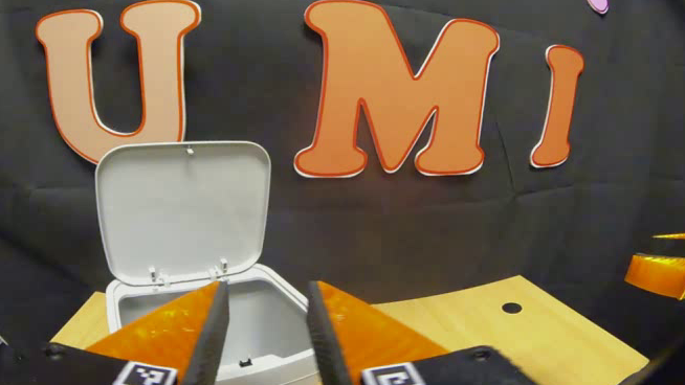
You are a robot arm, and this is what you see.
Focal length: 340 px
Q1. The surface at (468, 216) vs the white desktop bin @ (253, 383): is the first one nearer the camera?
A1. No

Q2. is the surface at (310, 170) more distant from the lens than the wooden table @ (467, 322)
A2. No

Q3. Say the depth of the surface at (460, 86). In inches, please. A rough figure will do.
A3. Around 22 in.

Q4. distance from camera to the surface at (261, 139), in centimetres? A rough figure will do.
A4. Maybe 53 cm.

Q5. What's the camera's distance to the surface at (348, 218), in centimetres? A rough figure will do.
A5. Approximately 65 cm.

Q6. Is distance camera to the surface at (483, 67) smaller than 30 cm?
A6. No

